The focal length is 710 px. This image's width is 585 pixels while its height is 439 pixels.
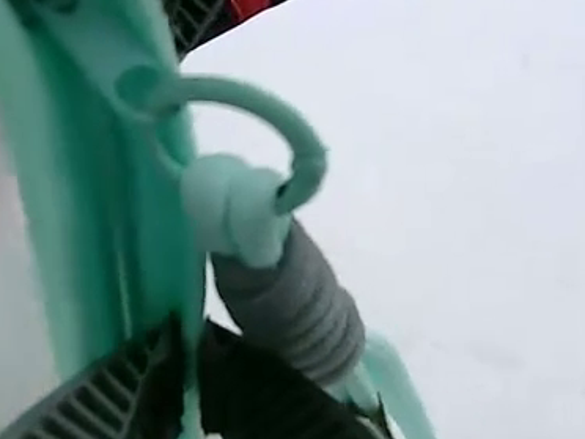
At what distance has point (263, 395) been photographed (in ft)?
0.356

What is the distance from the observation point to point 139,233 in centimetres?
12.5

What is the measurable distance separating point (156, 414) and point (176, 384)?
0.44 inches

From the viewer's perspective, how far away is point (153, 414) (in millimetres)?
108

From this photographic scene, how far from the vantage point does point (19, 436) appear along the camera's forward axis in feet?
0.305

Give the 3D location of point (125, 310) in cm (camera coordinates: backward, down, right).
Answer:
(-12.7, 1.7, -3.0)

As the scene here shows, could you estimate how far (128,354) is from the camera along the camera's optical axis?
0.372 ft

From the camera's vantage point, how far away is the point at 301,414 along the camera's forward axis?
0.104 m

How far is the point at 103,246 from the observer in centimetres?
12.4

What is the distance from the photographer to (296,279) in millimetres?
113

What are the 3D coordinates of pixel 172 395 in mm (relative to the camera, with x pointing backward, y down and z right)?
(-118, 29, -20)

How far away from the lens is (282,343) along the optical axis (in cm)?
11.8

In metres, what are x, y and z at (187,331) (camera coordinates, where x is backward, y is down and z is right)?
(-0.127, 0.020, -0.019)
